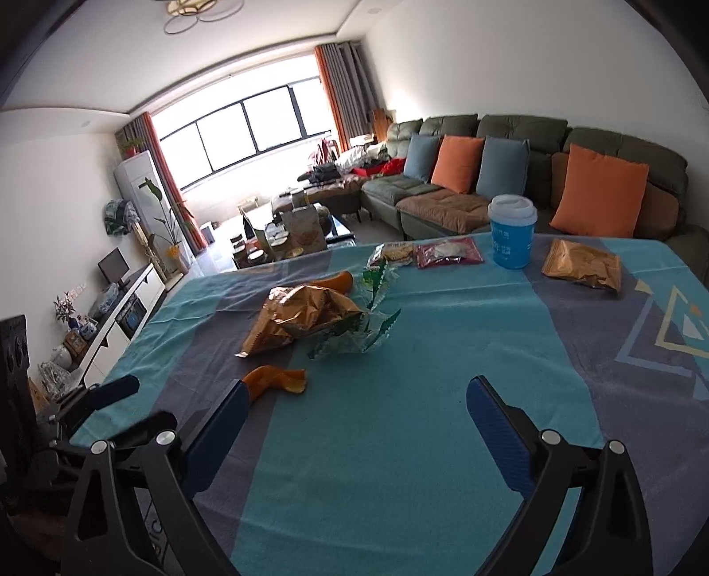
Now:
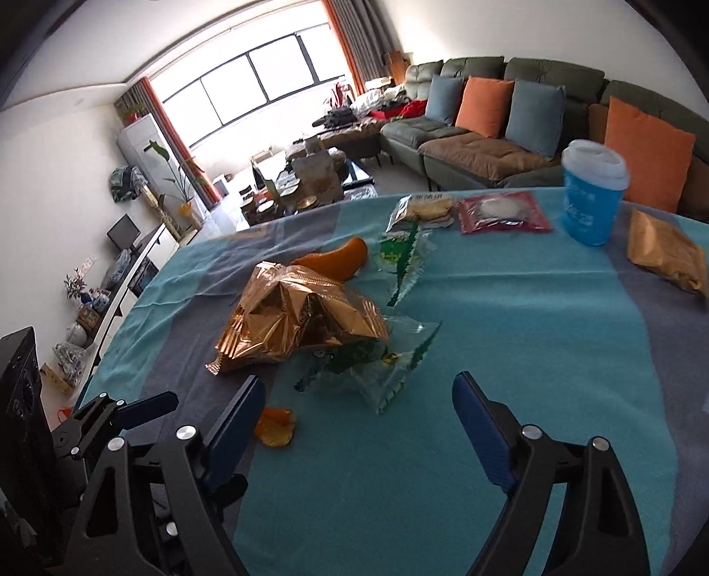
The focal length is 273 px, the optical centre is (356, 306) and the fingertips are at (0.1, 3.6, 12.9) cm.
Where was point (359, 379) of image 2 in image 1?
[352, 338]
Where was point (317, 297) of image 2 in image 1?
[328, 292]
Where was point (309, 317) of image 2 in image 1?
[323, 305]
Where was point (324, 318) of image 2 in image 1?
[331, 306]
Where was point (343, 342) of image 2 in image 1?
[343, 317]
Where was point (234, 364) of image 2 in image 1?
[262, 346]
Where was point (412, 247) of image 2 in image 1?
[382, 275]
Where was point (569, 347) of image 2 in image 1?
[489, 326]
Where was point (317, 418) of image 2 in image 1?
[322, 375]
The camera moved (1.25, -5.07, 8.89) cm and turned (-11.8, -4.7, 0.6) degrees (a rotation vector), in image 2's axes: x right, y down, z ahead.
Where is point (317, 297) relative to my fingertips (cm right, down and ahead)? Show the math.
Same point in image 1: (328, 292)
Lens distortion: small
Corrected for the turn = (328, 292) rotated by (11.8, 4.7, -0.6) degrees = (350, 235)
Disparity in y = 235 - 297 = -62 px
Pixels from centre = 235 - 306 = -71 px
Depth = (focal length * move down - pixels from centre * move ahead) / disparity = (273 * (-5.07) - (-71) * 8.89) / (-62) = (-1384.11 - (-631.19)) / (-62) = -752.92 / (-62) = 12.1 cm
Right of the camera = (x - centre x) * depth / focal length = (317 - 356) * 12.1 / 273 = -1.7 cm
Down from the camera = (y - centre y) * depth / focal length = (297 - 306) * 12.1 / 273 = -0.4 cm
Offset = (right, down, depth) - fingertips = (-1.7, -0.4, 12.1) - (0.1, 3.6, 12.9) = (-1.8, -4.0, -0.8) cm
Between the fingers? no
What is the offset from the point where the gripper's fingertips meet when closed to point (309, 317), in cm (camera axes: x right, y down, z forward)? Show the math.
Same point in image 1: (323, 305)
Lens distortion: small
Corrected for the turn = (323, 305) rotated by (11.8, 4.7, -0.6) degrees = (345, 248)
Disparity in y = 248 - 317 = -69 px
Pixels from centre = 248 - 306 = -58 px
Depth = (focal length * move down - pixels from centre * move ahead) / disparity = (273 * (-5.07) - (-58) * 8.89) / (-69) = (-1384.11 - (-515.62)) / (-69) = -868.49 / (-69) = 12.6 cm
Right of the camera = (x - centre x) * depth / focal length = (309 - 356) * 12.6 / 273 = -2.2 cm
Down from the camera = (y - centre y) * depth / focal length = (317 - 306) * 12.6 / 273 = 0.5 cm
Offset = (right, down, depth) - fingertips = (-2.2, 0.5, 12.6) - (0.1, 3.6, 12.9) = (-2.3, -3.1, -0.3) cm
Between the fingers? no
